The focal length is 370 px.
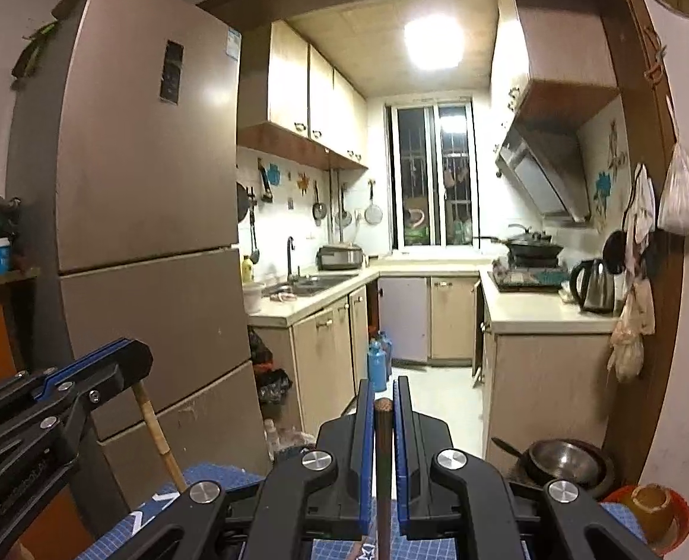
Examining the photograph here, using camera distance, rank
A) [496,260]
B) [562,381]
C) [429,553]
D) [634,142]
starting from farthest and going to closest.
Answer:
[496,260], [562,381], [634,142], [429,553]

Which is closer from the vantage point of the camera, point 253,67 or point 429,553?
point 429,553

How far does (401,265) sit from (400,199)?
69.1cm

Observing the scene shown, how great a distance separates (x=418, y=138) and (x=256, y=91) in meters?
1.888

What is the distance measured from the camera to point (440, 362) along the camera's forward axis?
275.4 cm

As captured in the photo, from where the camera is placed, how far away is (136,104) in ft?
2.155

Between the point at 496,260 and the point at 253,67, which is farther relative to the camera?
the point at 496,260

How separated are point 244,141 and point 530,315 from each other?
1677 millimetres

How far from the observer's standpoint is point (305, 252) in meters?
2.823

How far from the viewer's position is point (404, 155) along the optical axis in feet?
10.292

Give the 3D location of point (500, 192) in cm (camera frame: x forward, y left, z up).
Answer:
(281.7, -129.6, 75.1)

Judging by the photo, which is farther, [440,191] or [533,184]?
[440,191]

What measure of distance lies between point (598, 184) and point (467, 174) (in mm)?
1713

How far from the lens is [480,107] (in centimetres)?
279.5

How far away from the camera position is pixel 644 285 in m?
0.843

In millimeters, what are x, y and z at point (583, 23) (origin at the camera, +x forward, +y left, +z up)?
(908, -868, 999)

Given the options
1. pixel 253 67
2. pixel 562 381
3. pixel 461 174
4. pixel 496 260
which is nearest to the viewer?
pixel 562 381

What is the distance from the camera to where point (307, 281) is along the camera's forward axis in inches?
95.01

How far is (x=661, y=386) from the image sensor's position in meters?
0.777

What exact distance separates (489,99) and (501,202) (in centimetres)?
93.1

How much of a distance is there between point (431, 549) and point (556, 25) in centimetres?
158.9

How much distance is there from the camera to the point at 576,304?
1.319 m

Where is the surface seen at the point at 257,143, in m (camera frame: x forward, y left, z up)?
(1.993, 0.516, 0.792)
